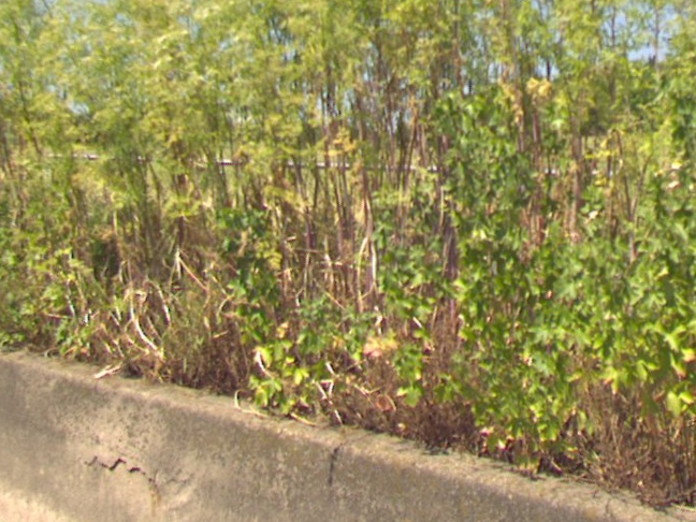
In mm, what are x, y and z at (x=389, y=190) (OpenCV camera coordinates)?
(121, -199, 3045)

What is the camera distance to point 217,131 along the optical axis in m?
3.68

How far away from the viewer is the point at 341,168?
10.3ft

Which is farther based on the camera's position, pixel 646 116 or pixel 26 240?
pixel 26 240

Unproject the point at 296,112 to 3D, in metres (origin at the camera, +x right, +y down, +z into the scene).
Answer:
(-0.14, -0.42, 3.07)

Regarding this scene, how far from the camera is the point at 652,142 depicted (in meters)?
2.77

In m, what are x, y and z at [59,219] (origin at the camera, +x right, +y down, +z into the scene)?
(-1.06, -0.16, 4.04)

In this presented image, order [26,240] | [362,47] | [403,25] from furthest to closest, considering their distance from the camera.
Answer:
[26,240], [362,47], [403,25]

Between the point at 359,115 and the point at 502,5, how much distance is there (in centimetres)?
93

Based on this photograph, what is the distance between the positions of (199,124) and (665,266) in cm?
152

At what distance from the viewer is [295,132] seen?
10.1 ft

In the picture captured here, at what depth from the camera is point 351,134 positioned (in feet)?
11.1

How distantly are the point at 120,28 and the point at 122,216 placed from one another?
71cm

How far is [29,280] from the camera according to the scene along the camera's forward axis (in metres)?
4.40

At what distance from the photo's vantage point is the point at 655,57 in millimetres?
2770

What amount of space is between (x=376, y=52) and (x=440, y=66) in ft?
0.99

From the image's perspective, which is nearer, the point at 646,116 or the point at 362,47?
the point at 646,116

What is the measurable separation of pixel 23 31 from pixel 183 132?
1232mm

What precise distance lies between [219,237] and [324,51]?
0.71 m

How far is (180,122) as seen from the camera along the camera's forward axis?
3.55 meters

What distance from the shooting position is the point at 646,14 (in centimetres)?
275

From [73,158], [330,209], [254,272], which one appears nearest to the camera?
[330,209]

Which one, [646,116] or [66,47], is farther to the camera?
[66,47]
